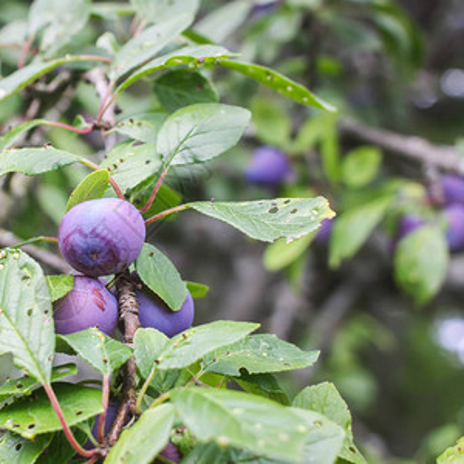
[request] Determine the physical width of the plum at (101, 235).
[A] 0.056 meters
[B] 0.031 meters
[reply] B
[request] Determine the distance from the plum at (101, 235) to the leaf with holes at (269, 215).
[A] 0.068 meters
[B] 0.037 meters
[C] 0.020 meters
[D] 0.011 meters
[reply] A
